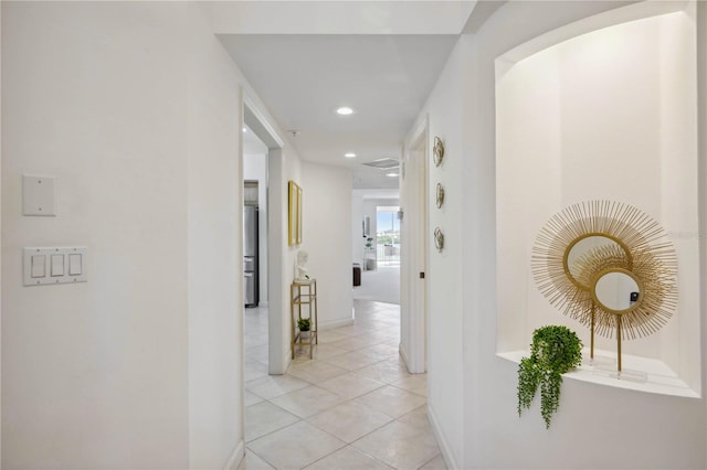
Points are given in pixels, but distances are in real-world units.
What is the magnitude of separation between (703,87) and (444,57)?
1.15 metres

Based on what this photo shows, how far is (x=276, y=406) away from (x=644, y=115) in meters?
2.87

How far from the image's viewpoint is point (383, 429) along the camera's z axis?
2.65 metres

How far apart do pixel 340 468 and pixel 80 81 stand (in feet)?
7.27

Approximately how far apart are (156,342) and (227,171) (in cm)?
93

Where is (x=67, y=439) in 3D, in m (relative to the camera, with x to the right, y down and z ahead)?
(-1.03, 0.74, 1.44)

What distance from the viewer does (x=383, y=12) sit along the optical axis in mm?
1869

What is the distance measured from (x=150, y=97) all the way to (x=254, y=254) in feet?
18.1

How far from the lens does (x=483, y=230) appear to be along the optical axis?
185 centimetres

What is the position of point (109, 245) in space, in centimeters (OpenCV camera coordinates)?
(-90, 4, 147)

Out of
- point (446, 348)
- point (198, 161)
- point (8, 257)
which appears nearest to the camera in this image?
point (8, 257)

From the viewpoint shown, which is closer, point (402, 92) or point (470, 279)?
point (470, 279)

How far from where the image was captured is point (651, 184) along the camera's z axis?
1.65 m

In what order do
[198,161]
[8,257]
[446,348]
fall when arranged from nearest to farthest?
[8,257] < [198,161] < [446,348]

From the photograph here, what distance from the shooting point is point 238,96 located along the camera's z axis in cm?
223

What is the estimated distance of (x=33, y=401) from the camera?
4.59 feet

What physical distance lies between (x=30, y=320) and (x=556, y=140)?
2.23 metres

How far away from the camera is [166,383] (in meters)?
1.54

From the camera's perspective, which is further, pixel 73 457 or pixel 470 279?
pixel 470 279

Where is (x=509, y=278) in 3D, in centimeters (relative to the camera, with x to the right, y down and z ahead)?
(71, 20, 180)

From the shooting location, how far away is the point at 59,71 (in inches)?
55.6

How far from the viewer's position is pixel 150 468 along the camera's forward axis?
5.03 ft

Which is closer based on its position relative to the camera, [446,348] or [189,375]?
[189,375]
